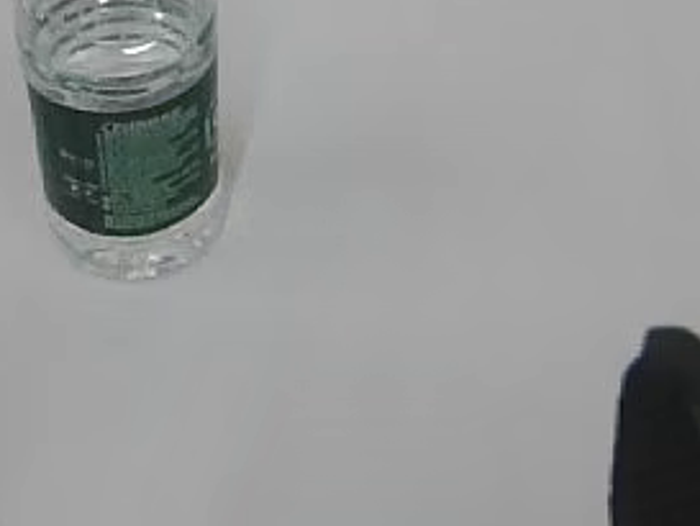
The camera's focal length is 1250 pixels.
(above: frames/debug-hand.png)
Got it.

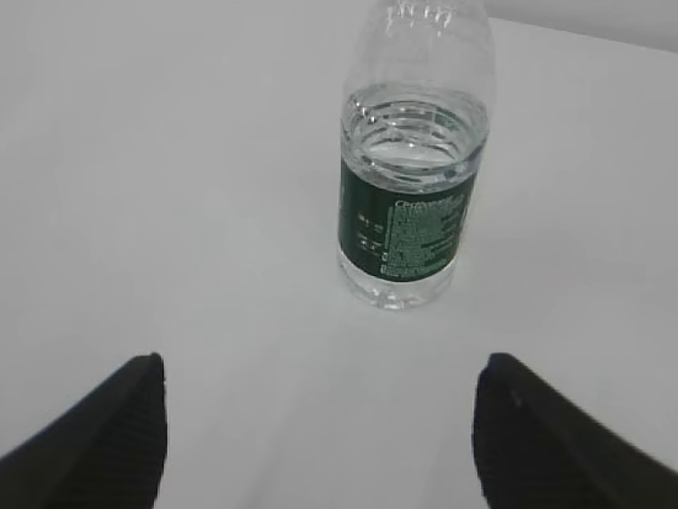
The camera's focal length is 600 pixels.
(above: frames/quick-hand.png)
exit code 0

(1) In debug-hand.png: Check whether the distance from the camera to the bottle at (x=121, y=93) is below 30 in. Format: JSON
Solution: {"value": true}
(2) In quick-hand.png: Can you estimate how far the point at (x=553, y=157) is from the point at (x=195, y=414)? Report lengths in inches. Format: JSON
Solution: {"value_in": 10.2}
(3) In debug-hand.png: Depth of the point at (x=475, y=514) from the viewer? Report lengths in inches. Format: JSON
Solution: {"value_in": 14.5}
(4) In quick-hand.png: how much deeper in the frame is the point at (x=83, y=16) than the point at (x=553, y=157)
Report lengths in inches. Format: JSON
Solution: {"value_in": 4.0}
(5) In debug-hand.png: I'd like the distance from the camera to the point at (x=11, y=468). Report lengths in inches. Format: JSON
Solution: {"value_in": 14.7}
